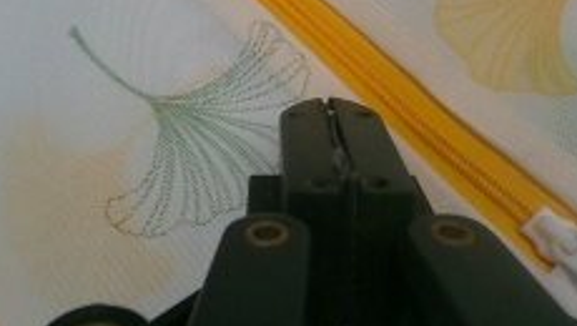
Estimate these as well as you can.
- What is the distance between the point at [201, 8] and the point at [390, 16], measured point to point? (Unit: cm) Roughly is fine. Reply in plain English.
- It's about 5 cm.
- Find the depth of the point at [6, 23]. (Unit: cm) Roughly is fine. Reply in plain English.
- Looks like 14 cm.
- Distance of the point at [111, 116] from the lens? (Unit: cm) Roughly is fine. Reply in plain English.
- 13 cm, roughly.
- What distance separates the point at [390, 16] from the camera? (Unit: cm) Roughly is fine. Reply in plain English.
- About 12 cm from the camera.
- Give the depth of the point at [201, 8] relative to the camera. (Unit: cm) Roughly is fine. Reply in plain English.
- I'd estimate 13 cm.
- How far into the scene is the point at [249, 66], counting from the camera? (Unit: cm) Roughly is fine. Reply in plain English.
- That's 12 cm.
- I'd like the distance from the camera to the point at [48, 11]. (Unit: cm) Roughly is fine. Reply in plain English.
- Depth: 14 cm.
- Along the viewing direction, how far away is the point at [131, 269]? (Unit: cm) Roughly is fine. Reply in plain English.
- I'd say 11 cm.
